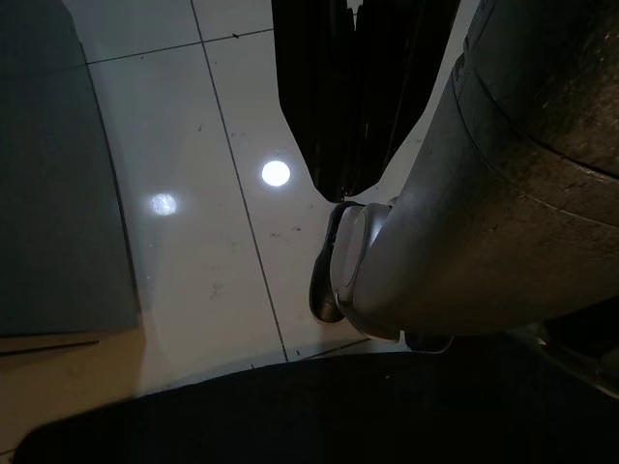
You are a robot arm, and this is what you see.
1. Distance of point (364, 224) from the lens?
(A) 556 mm
(B) 316 mm
B
2. I want to know how far point (326, 335) is from the camera.
(A) 134 mm
(B) 280 mm
(C) 1222 mm
(D) 584 mm
D
3. I'm trying to tell which is farther from the camera, point (155, 275) or point (556, 257).
(A) point (556, 257)
(B) point (155, 275)
B
